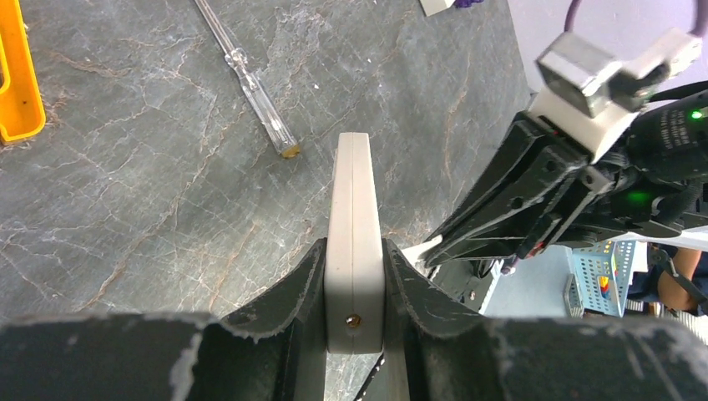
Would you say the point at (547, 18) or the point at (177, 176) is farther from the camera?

the point at (547, 18)

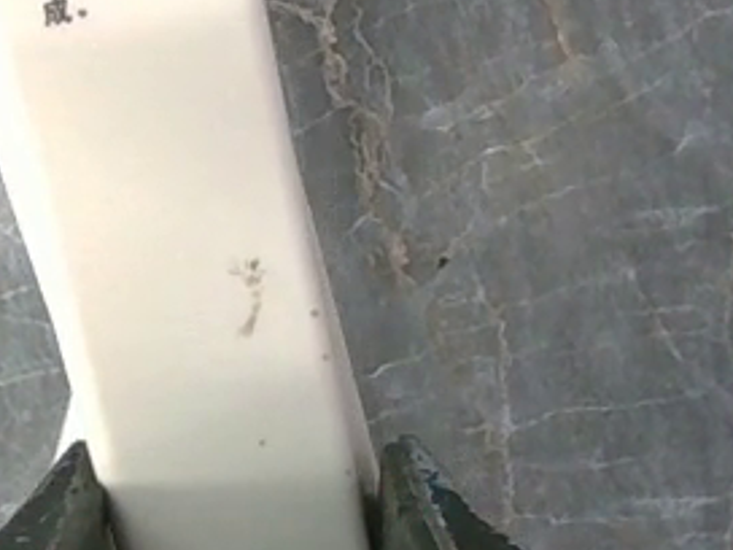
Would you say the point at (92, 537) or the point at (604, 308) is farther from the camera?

the point at (604, 308)

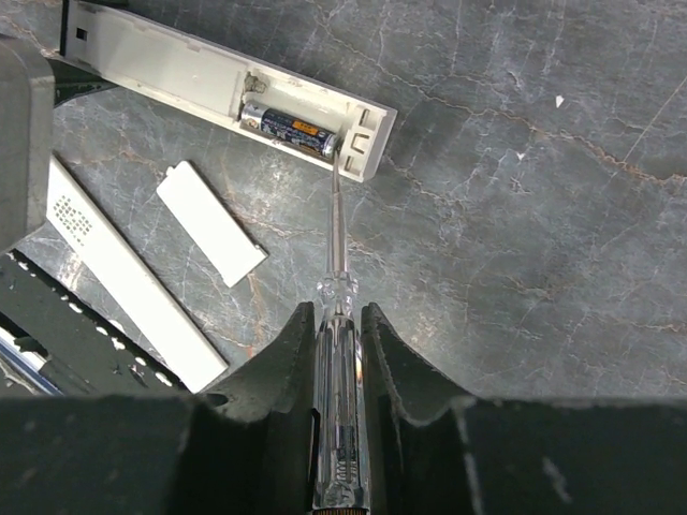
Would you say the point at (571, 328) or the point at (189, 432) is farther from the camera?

the point at (571, 328)

